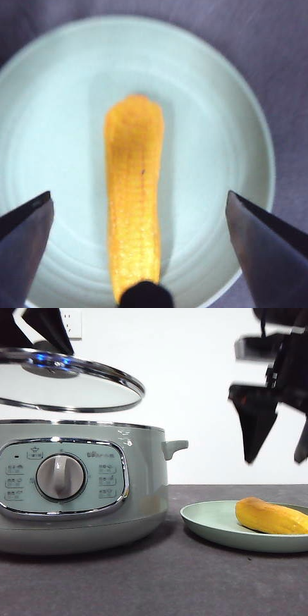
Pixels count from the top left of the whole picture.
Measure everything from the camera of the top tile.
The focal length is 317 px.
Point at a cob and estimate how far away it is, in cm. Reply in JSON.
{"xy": [134, 191], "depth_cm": 19.2}
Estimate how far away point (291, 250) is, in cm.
8.6
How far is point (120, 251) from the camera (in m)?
0.192
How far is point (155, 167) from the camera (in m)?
0.197
